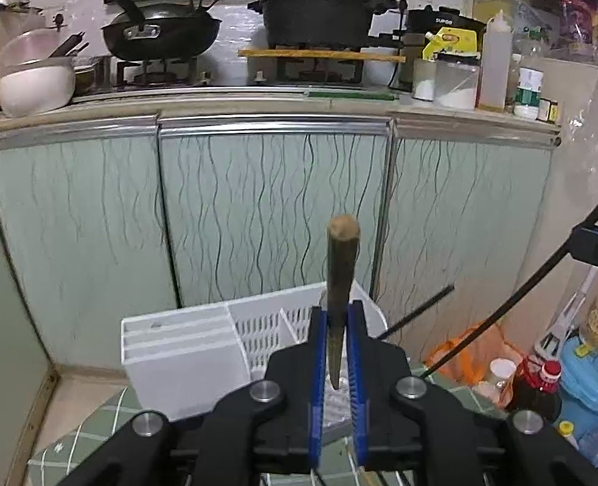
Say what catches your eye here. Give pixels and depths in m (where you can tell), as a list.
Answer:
- brown wooden chopstick (340, 274)
- white utensil rack (187, 359): 0.295 m
- green checked tablecloth (89, 444)
- black stick (421, 310): 0.312 m

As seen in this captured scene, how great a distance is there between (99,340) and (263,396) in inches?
38.30

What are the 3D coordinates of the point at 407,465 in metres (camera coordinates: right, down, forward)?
(0.021, 0.046, 0.065)

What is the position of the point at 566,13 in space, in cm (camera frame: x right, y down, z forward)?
(68.3, -59.6, 64.7)

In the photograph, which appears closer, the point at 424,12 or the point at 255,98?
the point at 255,98

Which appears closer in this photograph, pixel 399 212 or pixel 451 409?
pixel 451 409

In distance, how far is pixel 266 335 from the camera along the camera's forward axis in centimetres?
39.0

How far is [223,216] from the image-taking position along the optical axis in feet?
2.441

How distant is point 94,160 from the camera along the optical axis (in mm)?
655

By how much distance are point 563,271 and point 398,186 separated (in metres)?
0.477

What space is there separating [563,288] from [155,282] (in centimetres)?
96.5

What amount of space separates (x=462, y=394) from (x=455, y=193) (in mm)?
450

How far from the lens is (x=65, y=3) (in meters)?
0.920

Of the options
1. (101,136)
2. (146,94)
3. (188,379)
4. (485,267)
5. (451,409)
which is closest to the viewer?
(451,409)

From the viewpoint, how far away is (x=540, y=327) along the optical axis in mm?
821

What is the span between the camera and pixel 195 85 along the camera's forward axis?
760 millimetres

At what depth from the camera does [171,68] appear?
3.082ft

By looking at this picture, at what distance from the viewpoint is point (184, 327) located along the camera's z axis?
318mm
